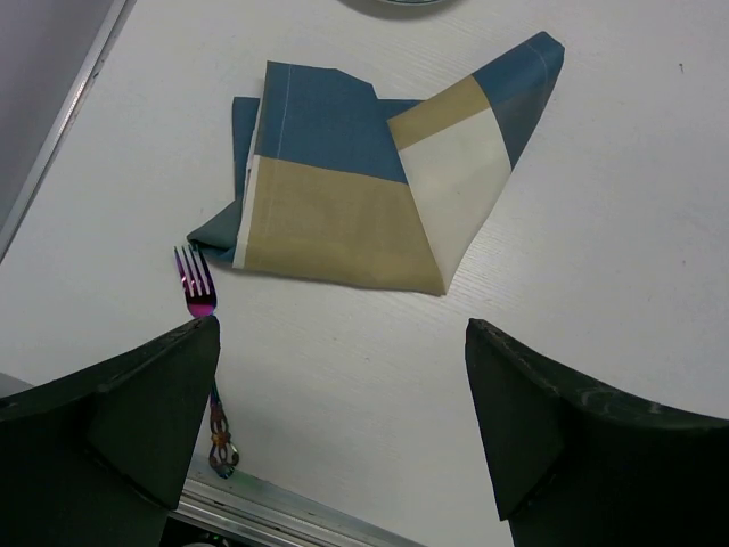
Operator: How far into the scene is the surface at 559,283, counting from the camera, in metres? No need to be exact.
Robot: 0.42 m
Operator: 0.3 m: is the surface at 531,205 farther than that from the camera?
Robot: Yes
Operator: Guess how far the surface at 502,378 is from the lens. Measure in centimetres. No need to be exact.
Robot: 11 cm
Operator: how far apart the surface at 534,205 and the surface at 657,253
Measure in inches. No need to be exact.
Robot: 5 in
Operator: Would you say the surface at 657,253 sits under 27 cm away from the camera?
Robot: No
